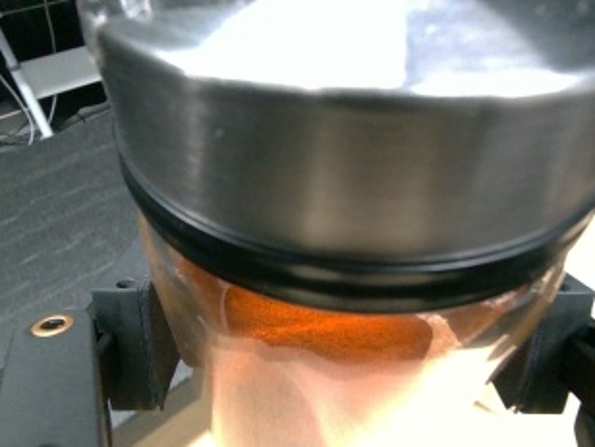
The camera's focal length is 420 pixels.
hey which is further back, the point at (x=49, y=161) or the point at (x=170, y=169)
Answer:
the point at (x=49, y=161)
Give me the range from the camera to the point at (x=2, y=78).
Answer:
about 186.5 cm
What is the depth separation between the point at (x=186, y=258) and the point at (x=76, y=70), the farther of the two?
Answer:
about 178.6 cm
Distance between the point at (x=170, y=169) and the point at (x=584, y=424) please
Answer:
about 7.8 cm
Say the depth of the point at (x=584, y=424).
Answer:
about 7.1 cm
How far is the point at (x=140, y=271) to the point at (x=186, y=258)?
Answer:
about 2.7 cm
